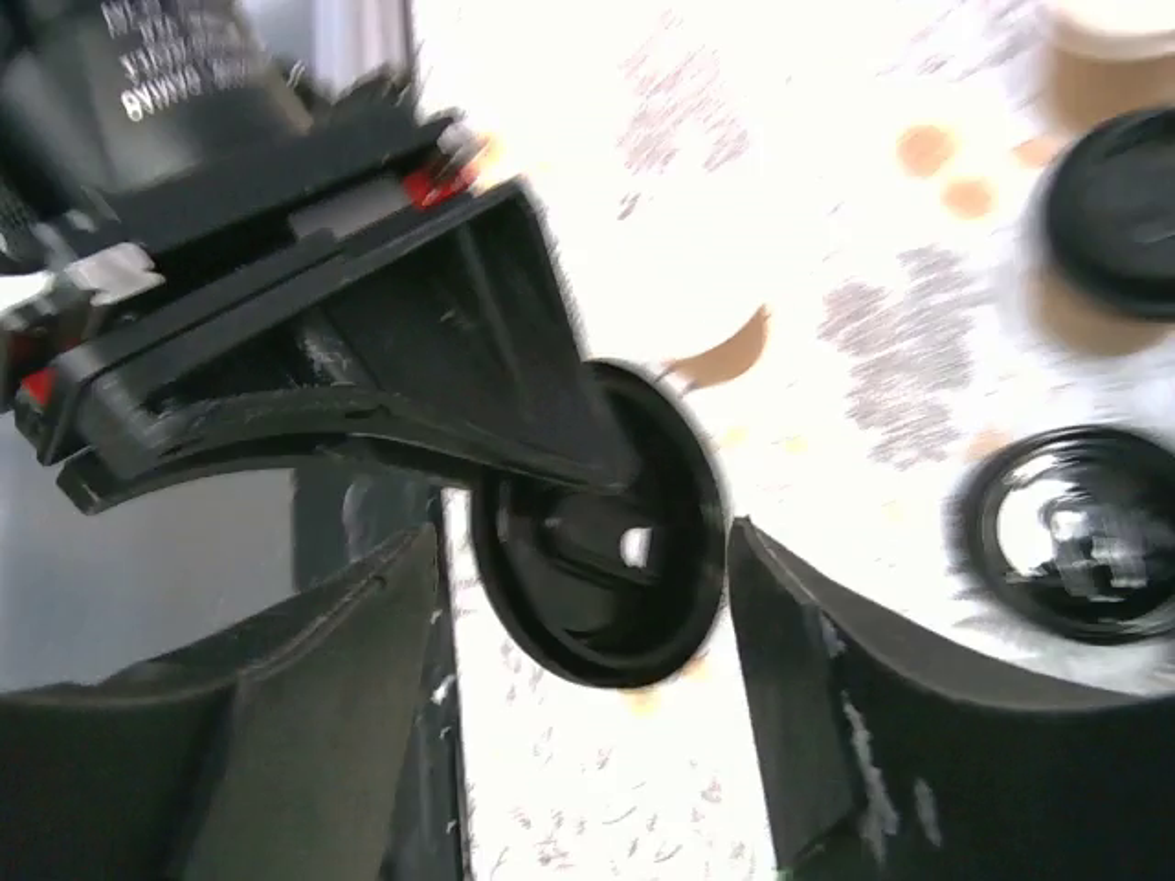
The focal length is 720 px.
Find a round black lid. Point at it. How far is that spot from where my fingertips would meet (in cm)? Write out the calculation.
Where the fingertips would meet: pixel (581, 541), depth: about 14.9 cm
Round black lid: pixel (1107, 211), depth: about 27.4 cm
Forward = object depth - fingertip depth = 27.4 - 14.9 = 12.5 cm
Right of the fingertips: about 20.1 cm
Down from the fingertips: about -11.0 cm
Distance = sqrt(forward^2 + right^2 + down^2) = sqrt(12.5^2 + 20.1^2 + (-11.0)^2) = 26.1 cm
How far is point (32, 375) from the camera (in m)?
0.12
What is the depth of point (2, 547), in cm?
66.8
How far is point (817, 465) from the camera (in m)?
0.40
